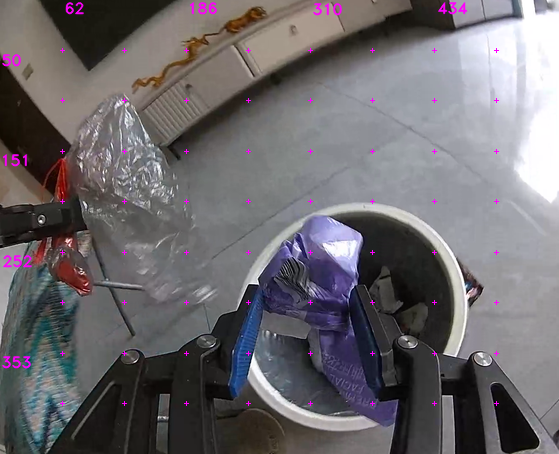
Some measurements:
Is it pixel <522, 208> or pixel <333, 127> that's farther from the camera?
pixel <333, 127>

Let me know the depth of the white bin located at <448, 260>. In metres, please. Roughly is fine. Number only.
0.22

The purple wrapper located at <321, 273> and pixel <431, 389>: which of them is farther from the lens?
purple wrapper located at <321, 273>

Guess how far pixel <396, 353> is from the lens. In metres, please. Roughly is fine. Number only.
0.07

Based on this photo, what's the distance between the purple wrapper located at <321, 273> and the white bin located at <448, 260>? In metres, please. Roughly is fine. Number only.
0.18

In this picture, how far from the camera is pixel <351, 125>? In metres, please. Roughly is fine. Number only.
0.84

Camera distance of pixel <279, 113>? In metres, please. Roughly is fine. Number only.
1.12

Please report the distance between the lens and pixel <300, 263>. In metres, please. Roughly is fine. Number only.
0.12

